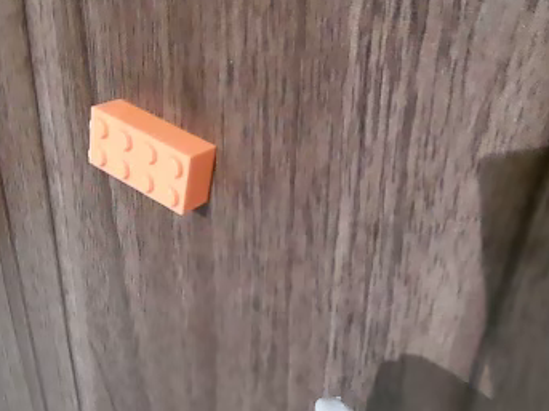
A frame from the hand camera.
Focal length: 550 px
Quick one: the spot at pixel 96,247 nearer the lens than the block? -> nope
